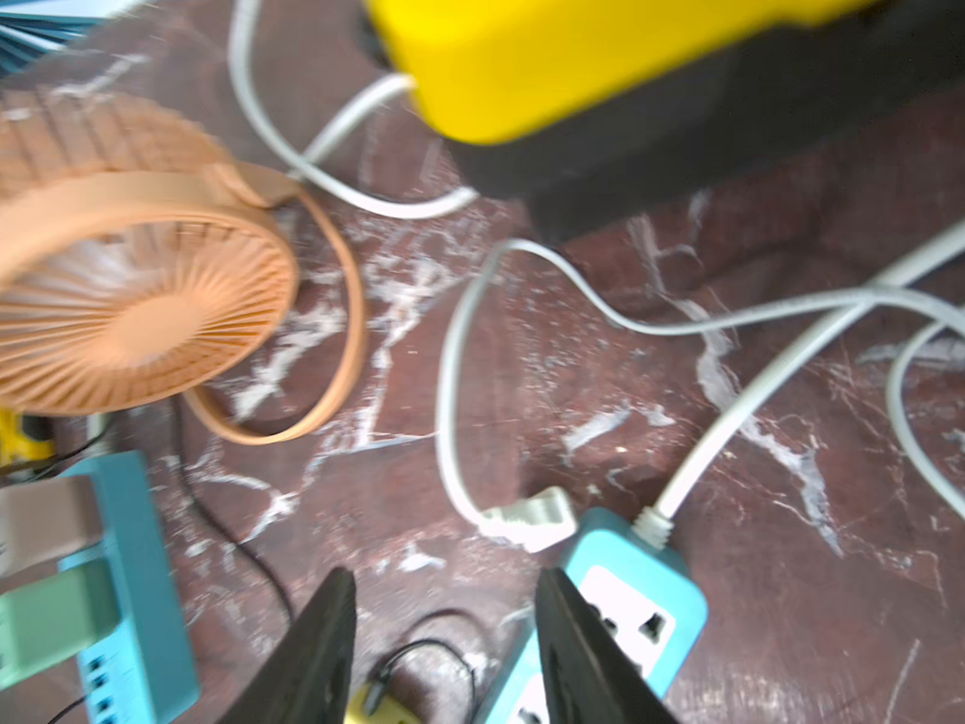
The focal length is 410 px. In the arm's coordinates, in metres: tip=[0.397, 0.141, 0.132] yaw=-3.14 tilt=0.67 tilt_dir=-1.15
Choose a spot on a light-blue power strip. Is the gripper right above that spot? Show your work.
Light-blue power strip: at (635, 584)
Going straight down, the gripper lands at: (511, 508)
Gap right in the picture ≈ 0.050 m
Gap up in the picture ≈ -0.022 m
Picture right, in the arm's axes = (cos(yaw), sin(yaw)) = (cos(-3.14), sin(-3.14)) = (-1.000, -0.002)
Picture up, in the arm's axes = (-sin(yaw), cos(yaw)) = (0.002, -1.000)
Move = gap right × picture right + gap up × picture up = 0.050 × (-1.000, -0.002) + (-0.022) × (0.002, -1.000) = (-0.050, 0.022) m
Target = tip + move = (0.397, 0.141) + (-0.050, 0.022) = (0.347, 0.163) m
Distance to move = √((-0.050)² + 0.022²) = 0.055 m
Lined up (within 0.02 m)? 0.055 ≥ 0.02, so no
